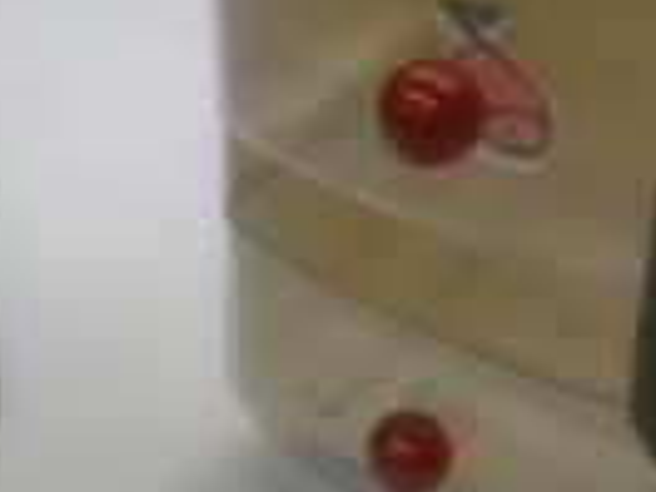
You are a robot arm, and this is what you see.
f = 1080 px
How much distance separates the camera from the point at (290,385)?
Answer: 25.9 centimetres
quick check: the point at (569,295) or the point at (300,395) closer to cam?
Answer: the point at (569,295)
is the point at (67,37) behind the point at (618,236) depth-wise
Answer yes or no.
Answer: yes
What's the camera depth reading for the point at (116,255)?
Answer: 36.3 centimetres
